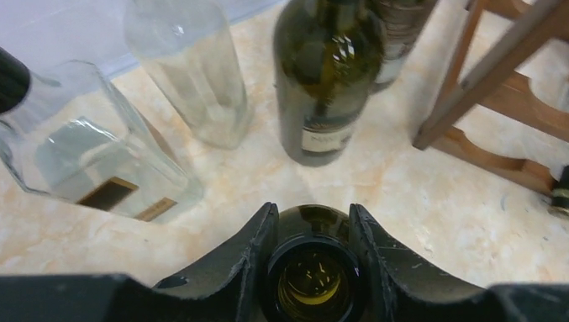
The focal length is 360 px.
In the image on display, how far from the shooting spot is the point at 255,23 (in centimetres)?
44.7

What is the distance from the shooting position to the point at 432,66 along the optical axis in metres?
0.43

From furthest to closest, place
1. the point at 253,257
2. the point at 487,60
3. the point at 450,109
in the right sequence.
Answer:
the point at 450,109
the point at 487,60
the point at 253,257

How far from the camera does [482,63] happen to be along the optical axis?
25.9cm

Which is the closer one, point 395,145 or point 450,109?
point 450,109

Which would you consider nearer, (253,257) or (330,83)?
(253,257)

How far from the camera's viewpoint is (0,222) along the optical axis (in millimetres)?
391

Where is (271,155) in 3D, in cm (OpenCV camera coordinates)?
(-1.4, -0.6, 40.3)

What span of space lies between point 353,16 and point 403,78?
0.847ft

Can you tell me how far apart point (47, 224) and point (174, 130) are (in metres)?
0.16

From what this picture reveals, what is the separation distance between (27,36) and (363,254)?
15.30 inches

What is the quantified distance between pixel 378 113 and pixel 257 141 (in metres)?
0.14

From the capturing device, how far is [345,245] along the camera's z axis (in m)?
0.10

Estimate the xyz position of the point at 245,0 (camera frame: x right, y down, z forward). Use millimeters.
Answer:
(-46, -194, 447)

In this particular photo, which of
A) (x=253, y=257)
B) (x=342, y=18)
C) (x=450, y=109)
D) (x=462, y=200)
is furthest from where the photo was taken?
(x=462, y=200)

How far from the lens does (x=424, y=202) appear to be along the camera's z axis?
384 mm

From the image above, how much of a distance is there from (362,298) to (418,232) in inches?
11.95

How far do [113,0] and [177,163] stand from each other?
0.18 meters

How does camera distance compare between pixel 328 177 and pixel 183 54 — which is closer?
pixel 183 54

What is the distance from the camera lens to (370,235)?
4.19 inches

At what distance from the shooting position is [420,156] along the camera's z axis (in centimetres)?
39.8

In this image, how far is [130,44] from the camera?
0.764ft

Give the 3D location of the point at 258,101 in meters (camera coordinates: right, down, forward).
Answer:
(-0.029, -0.068, 0.420)
